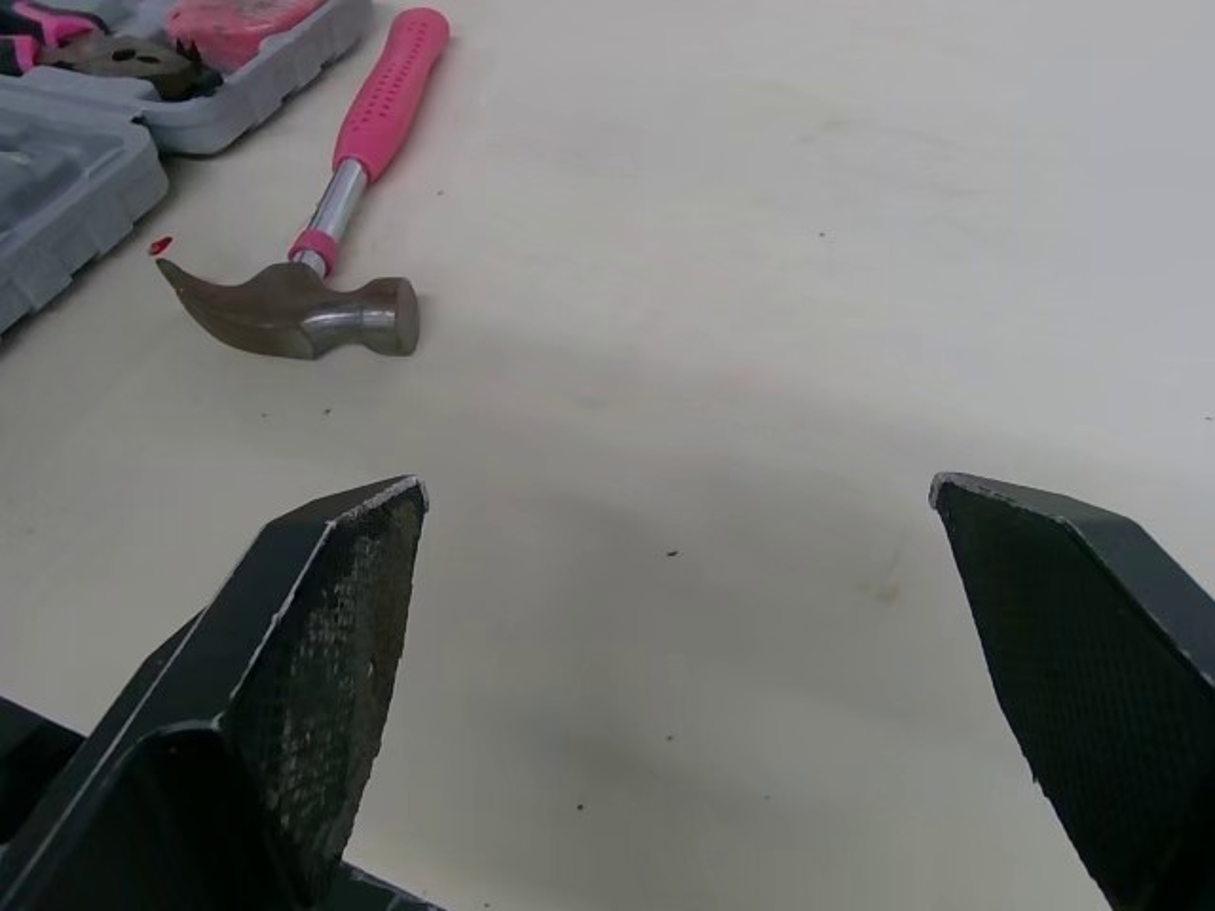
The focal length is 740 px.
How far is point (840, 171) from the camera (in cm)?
23.2
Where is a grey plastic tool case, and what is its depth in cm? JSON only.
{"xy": [82, 137], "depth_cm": 23.2}
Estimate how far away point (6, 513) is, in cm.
16.5
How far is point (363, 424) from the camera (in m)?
0.177
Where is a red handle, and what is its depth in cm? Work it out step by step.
Location: (376, 122)
Endpoints: (366, 80), (416, 104)
Size in the image = √((416 - 366)² + (104 - 80)²) = 55 px
Actual size ≈ 1.9 cm
Distance from the camera = focal length · actual size / size in the image = 740 · 1.9 / 55 = 25.6 cm
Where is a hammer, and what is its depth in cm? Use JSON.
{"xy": [280, 314], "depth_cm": 18.9}
